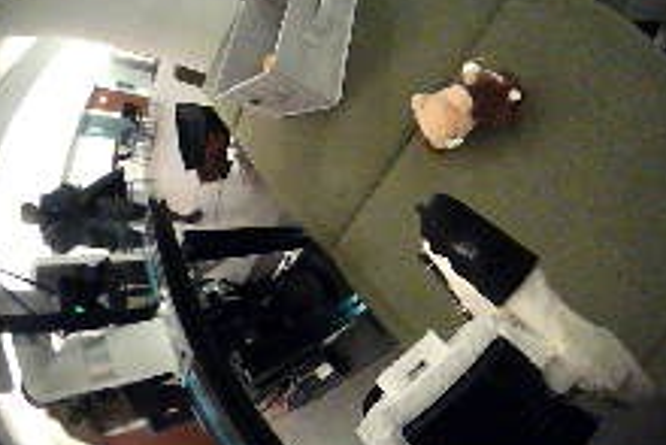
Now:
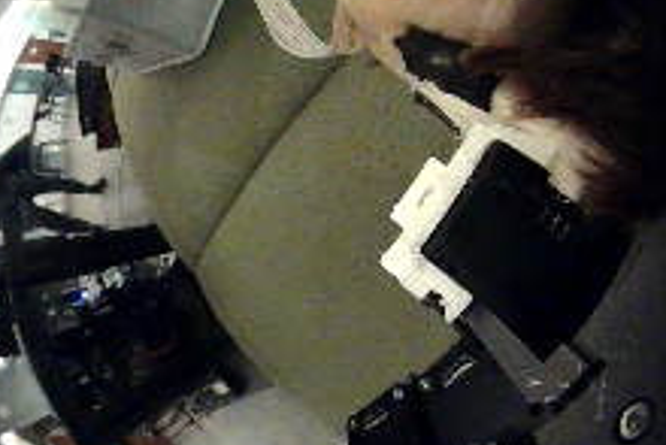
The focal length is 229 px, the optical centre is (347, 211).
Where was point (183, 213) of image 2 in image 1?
[328, 208]
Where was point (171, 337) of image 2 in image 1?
[284, 325]
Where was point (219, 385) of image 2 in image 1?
[324, 368]
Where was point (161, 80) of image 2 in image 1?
[299, 121]
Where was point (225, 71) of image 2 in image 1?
[357, 115]
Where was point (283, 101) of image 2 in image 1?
[401, 131]
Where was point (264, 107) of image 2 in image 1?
[390, 135]
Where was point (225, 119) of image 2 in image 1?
[363, 144]
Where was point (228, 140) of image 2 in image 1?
[366, 157]
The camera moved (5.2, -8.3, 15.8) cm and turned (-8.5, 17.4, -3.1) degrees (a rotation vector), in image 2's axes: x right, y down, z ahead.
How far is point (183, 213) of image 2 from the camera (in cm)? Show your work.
In image 1: (328, 208)
Lens distortion: too large to triangulate
Depth: about 27.4 cm
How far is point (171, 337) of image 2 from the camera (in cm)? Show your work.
In image 1: (284, 325)
Lens distortion: too large to triangulate
Depth: about 44.5 cm
